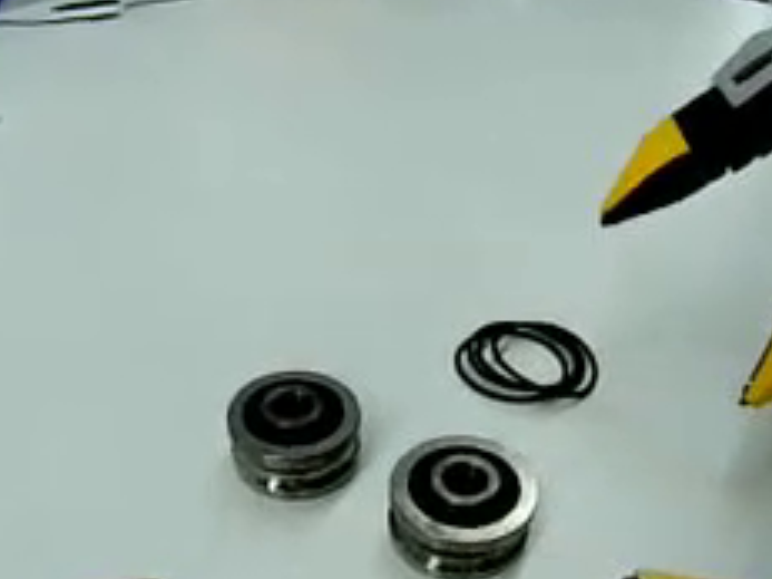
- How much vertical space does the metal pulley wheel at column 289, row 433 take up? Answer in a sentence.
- It's 0.021 m tall.
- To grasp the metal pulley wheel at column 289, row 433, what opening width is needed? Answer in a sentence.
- My estimate is 0.039 m.
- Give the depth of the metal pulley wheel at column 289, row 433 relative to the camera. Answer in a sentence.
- It's roughly 0.206 m from the lens.
